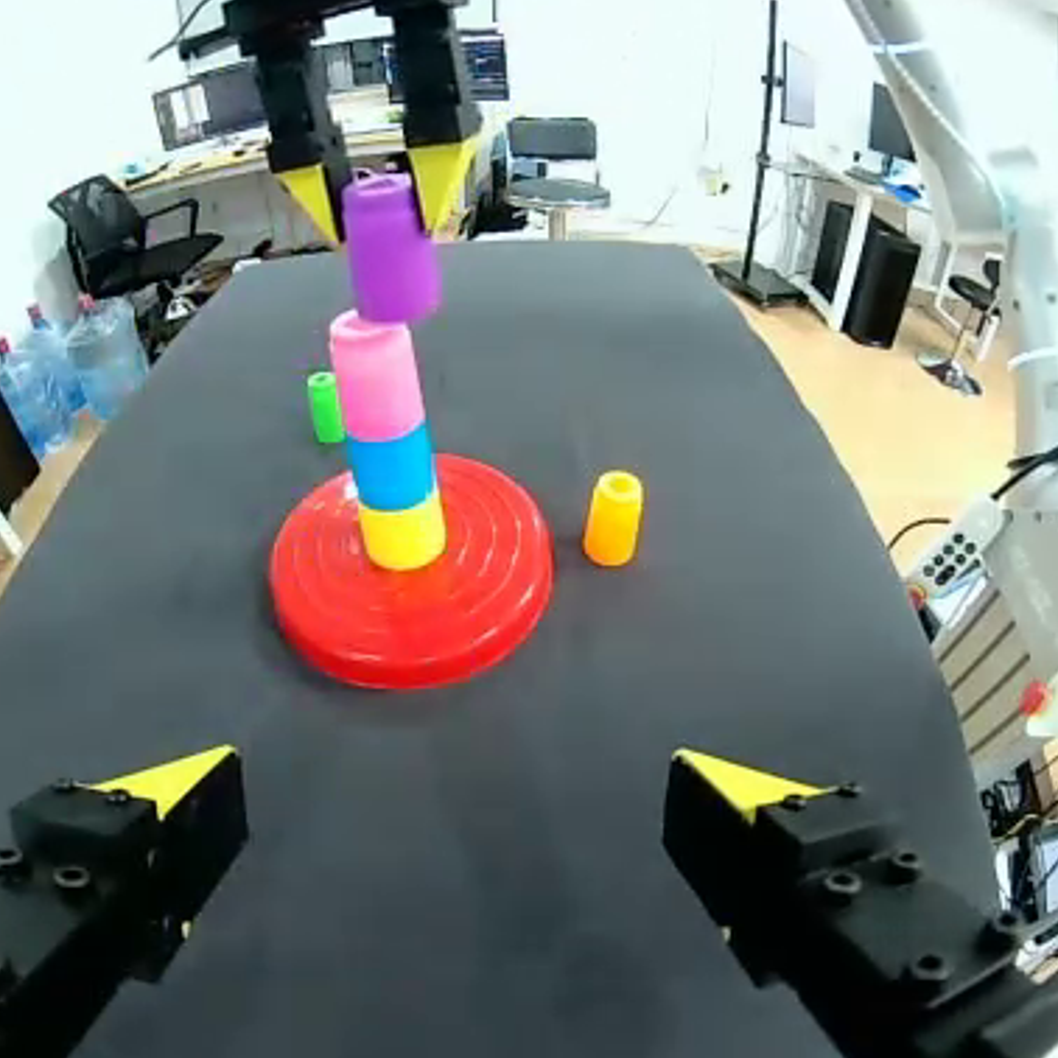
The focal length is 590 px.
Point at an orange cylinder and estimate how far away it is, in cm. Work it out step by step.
Pixel: (614, 519)
Opposite edges: (606, 567), (622, 470)
Size in pixels = √((622 - 606)² + (567 - 470)²) = 98 px
Real size ≈ 6.0 cm
Depth = focal length × real size / size in pixels = 590 × 6.0 / 98 = 36.1 cm
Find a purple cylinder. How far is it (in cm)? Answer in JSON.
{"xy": [390, 247], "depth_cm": 19.7}
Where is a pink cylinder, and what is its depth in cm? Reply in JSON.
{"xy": [373, 376], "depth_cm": 25.2}
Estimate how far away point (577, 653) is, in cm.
31.8
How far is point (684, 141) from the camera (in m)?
2.215
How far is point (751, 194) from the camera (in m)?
2.359
